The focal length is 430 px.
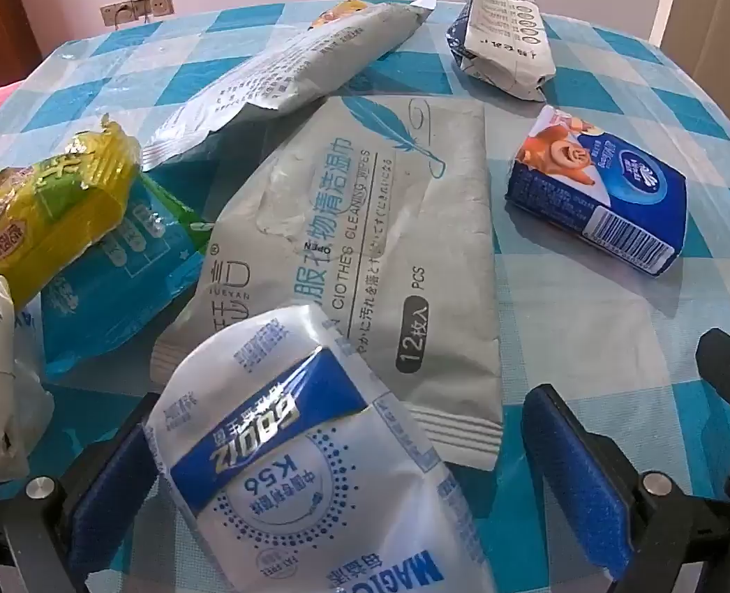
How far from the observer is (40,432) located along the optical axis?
102 mm

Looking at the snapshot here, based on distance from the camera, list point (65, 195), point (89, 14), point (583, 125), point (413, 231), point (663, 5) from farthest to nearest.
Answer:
point (89, 14) → point (663, 5) → point (583, 125) → point (413, 231) → point (65, 195)

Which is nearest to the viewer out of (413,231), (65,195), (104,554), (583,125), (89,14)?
(104,554)

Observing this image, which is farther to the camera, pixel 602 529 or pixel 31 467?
pixel 31 467

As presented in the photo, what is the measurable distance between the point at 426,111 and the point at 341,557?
0.142m

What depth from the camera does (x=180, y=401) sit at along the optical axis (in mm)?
80

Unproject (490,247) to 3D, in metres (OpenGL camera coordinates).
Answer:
(0.037, 0.014, -0.121)

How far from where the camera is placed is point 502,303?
0.454 ft

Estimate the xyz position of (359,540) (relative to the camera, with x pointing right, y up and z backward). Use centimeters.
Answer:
(-0.1, -4.1, -6.4)

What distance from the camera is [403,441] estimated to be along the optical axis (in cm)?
7.2

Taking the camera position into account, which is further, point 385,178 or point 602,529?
point 385,178

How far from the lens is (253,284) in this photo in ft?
0.341

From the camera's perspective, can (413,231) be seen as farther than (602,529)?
Yes

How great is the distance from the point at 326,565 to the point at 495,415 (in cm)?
5.5

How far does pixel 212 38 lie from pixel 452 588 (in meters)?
0.340

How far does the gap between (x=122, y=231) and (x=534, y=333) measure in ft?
0.441

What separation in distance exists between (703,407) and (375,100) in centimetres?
16.4

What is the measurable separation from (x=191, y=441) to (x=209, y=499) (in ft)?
0.040

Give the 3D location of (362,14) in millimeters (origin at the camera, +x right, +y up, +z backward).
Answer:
(0, 124, -160)

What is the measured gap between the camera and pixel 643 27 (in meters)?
0.967

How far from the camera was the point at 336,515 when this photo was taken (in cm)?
6.6

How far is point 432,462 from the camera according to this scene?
7.2 centimetres

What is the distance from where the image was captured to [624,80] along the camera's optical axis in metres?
0.244
